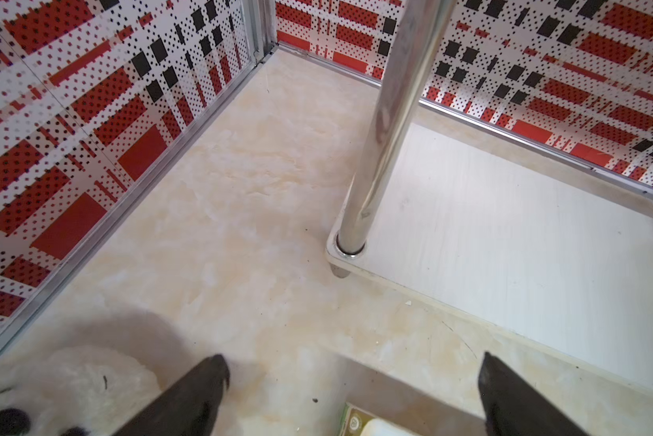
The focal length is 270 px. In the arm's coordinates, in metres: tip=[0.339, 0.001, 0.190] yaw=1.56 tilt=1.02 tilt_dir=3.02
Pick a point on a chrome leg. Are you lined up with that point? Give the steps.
Chrome leg: pixel (429, 0)
Spot straight below the gripper: (316, 382)
Error right in the image ≈ 0.014 m
Error up in the image ≈ 0.091 m
Image right, in the arm's axes = (cos(yaw), sin(yaw)) = (cos(1.56), sin(1.56)) = (0.011, 1.000)
Image up, in the arm's axes = (-sin(yaw), cos(yaw)) = (-1.000, 0.011)
Move = error right × image right + error up × image up = 0.014 × (0.011, 1.000) + 0.091 × (-1.000, 0.011) = (-0.091, 0.015) m
Target = tip + move = (0.339, 0.001) + (-0.091, 0.015) = (0.248, 0.016) m
Distance to move = √((-0.091)² + 0.015²) = 0.092 m
Lined up (within 0.02 m)? 0.092 ≥ 0.02, so no
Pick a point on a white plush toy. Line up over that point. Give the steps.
White plush toy: pixel (48, 406)
Spot straight below the gripper: (316, 382)
Error right in the image ≈ -0.159 m
Error up in the image ≈ -0.012 m
Image right, in the arm's axes = (cos(yaw), sin(yaw)) = (cos(1.56), sin(1.56)) = (0.011, 1.000)
Image up, in the arm's axes = (-sin(yaw), cos(yaw)) = (-1.000, 0.011)
Move = error right × image right + error up × image up = -0.159 × (0.011, 1.000) + (-0.012) × (-1.000, 0.011) = (0.010, -0.159) m
Target = tip + move = (0.339, 0.001) + (0.010, -0.159) = (0.349, -0.158) m
Distance to move = √(0.010² + (-0.159)²) = 0.159 m
Lined up before moving (within 0.02 m)? 0.159 ≥ 0.02, so no
